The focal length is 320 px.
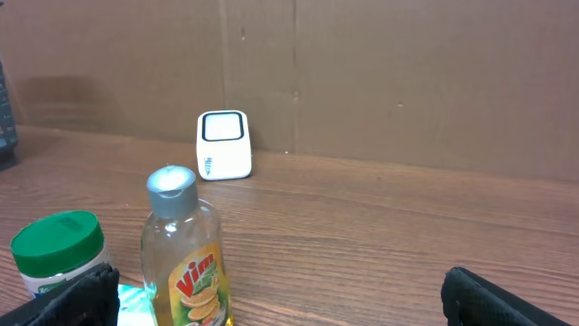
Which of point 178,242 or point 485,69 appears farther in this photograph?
point 485,69

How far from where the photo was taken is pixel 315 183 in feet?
1.780

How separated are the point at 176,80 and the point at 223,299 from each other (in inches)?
20.90

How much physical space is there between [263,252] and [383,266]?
141mm

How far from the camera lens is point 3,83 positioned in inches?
22.13

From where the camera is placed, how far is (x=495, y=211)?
1.528ft

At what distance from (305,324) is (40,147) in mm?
705

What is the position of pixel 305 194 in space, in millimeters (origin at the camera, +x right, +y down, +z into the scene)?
(26, 50, 511)

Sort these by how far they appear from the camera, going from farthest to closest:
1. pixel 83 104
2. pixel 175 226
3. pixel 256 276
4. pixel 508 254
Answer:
1. pixel 83 104
2. pixel 508 254
3. pixel 256 276
4. pixel 175 226

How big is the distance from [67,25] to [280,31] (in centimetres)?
48.5

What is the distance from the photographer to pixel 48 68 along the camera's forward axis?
75.0 centimetres

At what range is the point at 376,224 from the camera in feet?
1.437

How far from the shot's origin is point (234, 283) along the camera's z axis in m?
0.341

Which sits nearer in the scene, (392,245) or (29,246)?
(29,246)

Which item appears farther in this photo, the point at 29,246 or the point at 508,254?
the point at 508,254

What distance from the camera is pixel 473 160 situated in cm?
56.9

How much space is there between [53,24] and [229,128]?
498 millimetres

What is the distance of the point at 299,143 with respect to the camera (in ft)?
2.131

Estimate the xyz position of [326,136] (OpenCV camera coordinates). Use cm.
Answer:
(7.2, -5.2, 62.7)

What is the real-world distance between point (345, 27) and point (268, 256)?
0.392 m

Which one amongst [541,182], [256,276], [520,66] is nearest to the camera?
[256,276]

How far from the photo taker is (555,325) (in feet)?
0.204

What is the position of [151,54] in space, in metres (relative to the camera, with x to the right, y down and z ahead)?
(-0.286, -0.224, 0.659)
